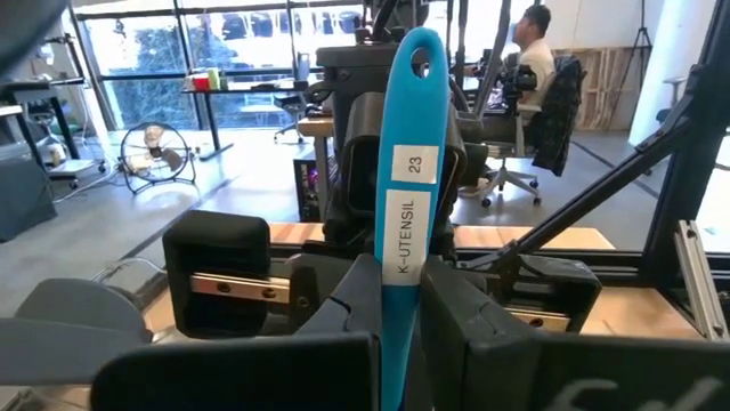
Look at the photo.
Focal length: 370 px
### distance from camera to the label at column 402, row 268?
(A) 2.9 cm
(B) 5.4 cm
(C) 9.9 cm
C

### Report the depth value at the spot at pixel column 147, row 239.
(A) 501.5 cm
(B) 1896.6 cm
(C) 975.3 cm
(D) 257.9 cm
D

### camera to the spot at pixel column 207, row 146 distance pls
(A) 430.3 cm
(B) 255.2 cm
A

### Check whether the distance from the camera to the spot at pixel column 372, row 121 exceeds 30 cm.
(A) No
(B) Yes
A

